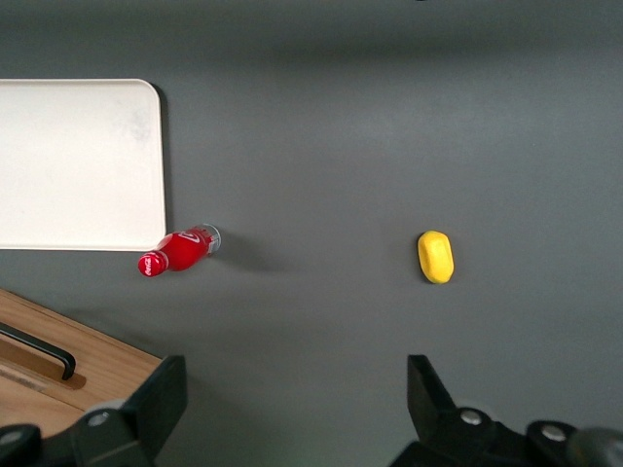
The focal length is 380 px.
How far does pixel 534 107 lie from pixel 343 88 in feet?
0.96

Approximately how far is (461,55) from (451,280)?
344 millimetres

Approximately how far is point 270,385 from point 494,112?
566mm

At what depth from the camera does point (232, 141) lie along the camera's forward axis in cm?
58.2

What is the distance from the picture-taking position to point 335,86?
56.7 centimetres

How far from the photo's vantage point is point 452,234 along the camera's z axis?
0.59 meters

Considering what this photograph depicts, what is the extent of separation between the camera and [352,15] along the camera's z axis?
1.814 ft

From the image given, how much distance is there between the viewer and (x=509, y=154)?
572 mm

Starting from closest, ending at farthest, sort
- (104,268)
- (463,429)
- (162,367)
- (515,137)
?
(463,429), (162,367), (515,137), (104,268)

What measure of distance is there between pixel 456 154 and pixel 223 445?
2.044 feet

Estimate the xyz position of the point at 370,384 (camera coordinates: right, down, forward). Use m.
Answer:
(0.091, 0.252, 0.625)

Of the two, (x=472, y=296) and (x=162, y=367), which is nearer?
(x=162, y=367)

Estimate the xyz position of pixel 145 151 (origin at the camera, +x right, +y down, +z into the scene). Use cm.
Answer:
(-26.8, -13.1, 58.8)

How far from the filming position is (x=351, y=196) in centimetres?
58.7

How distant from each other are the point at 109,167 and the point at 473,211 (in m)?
0.58

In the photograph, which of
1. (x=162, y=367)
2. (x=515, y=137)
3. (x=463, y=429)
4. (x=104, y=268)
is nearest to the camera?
(x=463, y=429)

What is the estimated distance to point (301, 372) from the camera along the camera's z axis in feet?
2.05

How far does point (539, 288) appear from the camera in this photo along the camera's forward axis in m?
0.60

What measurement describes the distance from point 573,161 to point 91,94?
29.67 inches

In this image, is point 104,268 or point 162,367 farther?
point 104,268

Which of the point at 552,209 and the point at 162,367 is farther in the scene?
the point at 552,209

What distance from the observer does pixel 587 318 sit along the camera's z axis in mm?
600

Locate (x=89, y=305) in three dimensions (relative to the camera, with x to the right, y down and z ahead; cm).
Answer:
(-37.9, 11.9, 62.2)
